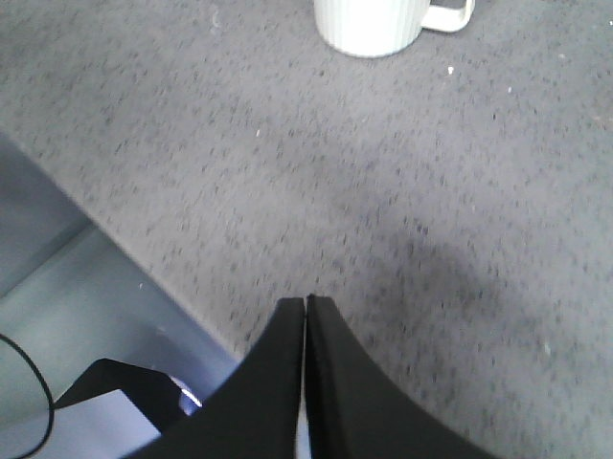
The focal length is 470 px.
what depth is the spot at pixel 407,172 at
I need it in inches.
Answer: about 11.0 inches
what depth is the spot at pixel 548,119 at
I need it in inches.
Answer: about 11.5 inches
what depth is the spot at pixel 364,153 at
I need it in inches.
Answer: about 11.3 inches
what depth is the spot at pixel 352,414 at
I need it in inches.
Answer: about 2.6 inches
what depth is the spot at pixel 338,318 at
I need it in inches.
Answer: about 3.9 inches
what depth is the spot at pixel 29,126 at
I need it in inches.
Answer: about 12.3 inches
